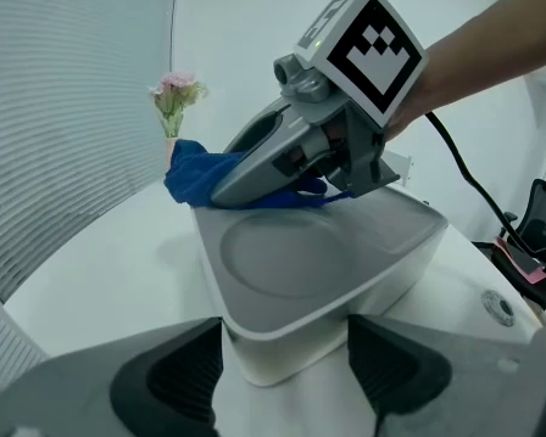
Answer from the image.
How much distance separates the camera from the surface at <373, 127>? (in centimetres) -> 10.0 centimeters
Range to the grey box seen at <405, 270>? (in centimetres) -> 12.7 centimeters
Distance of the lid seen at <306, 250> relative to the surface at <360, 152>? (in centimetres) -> 7.5 centimeters
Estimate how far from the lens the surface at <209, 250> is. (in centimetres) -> 11.1 centimeters
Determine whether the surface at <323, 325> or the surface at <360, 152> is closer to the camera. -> the surface at <323, 325>
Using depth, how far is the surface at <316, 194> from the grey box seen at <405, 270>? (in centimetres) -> 10.7 centimeters
